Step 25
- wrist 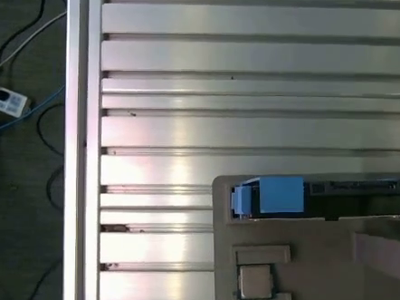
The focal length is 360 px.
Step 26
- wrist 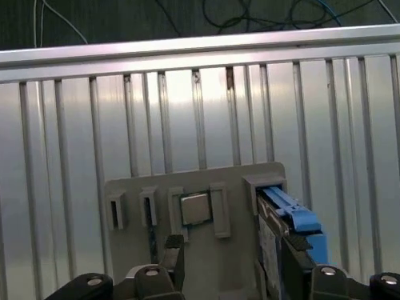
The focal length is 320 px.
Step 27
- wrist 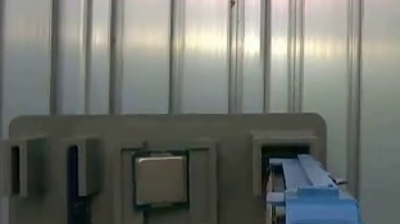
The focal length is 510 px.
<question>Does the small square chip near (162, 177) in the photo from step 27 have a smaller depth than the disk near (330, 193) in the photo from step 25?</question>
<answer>No.</answer>
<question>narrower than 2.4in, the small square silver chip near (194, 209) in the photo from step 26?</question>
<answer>Yes.</answer>
